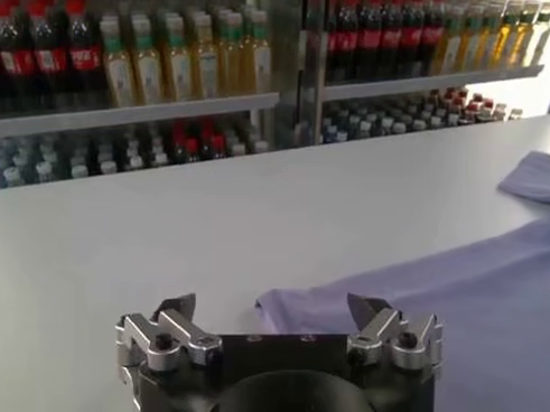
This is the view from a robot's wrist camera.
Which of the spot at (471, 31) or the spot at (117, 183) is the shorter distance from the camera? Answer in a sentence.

It looks like the spot at (117, 183) is nearer.

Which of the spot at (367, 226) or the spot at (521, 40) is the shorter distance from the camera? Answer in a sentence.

It looks like the spot at (367, 226) is nearer.

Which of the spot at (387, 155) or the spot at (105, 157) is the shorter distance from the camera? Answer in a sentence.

It looks like the spot at (387, 155) is nearer.

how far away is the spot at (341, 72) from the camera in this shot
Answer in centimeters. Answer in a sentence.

I'd say 109.7 cm.

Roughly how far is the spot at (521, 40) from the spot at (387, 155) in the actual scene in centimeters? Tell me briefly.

Around 109.4 cm, point to point.

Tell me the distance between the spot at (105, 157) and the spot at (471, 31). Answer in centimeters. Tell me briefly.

roughly 116.1 cm

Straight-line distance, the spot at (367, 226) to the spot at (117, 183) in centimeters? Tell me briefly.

Roughly 29.0 cm.

